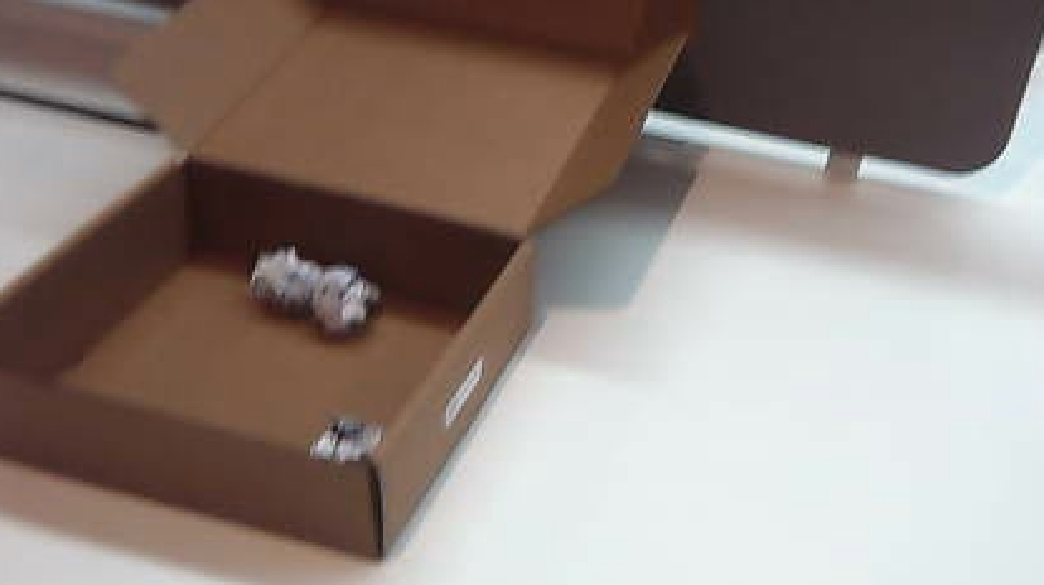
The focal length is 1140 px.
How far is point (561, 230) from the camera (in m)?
0.722
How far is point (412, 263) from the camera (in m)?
0.633
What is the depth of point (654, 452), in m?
0.583
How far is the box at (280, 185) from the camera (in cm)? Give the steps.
True span ≈ 25.8 cm
Edge pixels: (121, 82), (519, 340)
Span in pixels = sqrt((519 - 121)^2 + (340 - 82)^2) = 474 px
Distance = focal length * true span / span in pixels = 1140 * 25.8 / 474 = 62.1 cm
